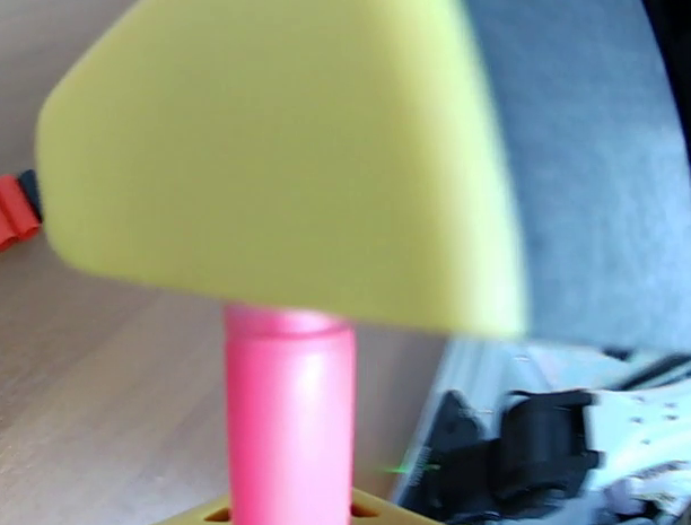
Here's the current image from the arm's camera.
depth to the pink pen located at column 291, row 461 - 0.047 m
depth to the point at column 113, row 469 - 0.206 m
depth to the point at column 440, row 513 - 0.327 m
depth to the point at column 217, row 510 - 0.072 m
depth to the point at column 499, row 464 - 0.298 m
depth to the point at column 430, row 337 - 0.467 m
